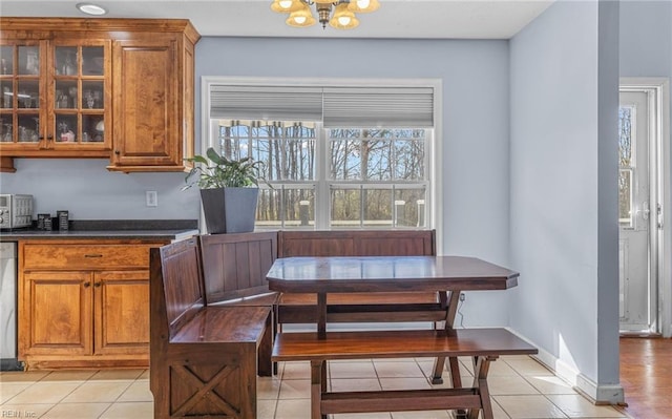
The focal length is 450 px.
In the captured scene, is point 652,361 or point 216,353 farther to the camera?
point 652,361

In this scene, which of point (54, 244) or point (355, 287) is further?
point (54, 244)

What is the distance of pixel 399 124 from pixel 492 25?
1.02 m

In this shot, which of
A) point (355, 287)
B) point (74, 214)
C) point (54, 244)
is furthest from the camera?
point (74, 214)

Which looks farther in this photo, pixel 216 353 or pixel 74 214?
pixel 74 214

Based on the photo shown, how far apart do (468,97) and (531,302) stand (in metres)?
1.74

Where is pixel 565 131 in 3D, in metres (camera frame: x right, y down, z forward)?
(1.48, -0.50, 2.89)

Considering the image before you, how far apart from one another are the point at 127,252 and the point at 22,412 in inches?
41.5

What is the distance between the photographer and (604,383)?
8.30 ft

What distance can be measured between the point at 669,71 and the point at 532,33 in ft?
4.57

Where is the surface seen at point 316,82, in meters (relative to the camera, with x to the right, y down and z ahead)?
(-0.16, -1.05, 3.69)

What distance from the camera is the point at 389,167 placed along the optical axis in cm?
384

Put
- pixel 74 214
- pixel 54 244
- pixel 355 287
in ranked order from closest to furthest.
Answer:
1. pixel 355 287
2. pixel 54 244
3. pixel 74 214

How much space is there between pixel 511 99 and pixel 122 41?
10.1 feet

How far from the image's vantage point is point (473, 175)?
12.4 ft

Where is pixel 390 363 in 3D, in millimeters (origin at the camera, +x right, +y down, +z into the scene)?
(388, 1108, 3211)

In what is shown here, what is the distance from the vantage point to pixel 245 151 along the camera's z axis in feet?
12.3

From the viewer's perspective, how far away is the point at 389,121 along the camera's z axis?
3723mm

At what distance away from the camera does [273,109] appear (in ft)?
12.0

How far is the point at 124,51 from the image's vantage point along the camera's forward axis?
3.29m

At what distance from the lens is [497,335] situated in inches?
84.9

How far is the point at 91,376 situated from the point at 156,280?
1485mm

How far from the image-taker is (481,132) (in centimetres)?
377
